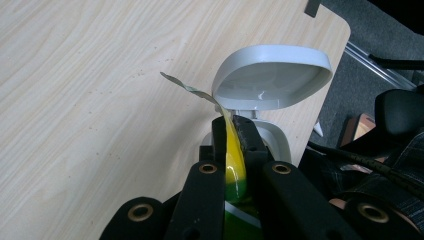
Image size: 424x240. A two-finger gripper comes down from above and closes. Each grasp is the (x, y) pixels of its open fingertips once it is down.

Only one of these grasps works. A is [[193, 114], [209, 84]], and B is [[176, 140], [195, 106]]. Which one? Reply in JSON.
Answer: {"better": "A", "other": "finger_hits_object"}

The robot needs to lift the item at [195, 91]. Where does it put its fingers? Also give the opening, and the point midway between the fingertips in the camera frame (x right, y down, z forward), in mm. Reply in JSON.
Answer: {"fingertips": [[191, 104], [204, 87]], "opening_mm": 30, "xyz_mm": [-18, -31, 276]}

